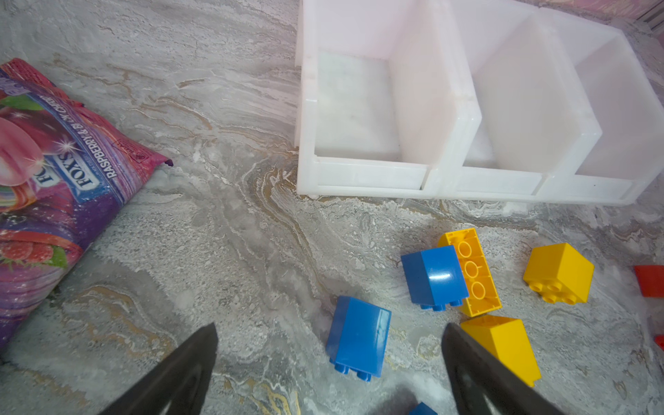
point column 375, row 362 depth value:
0.15 meters
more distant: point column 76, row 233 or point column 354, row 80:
point column 354, row 80
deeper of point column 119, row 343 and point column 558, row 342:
point column 558, row 342
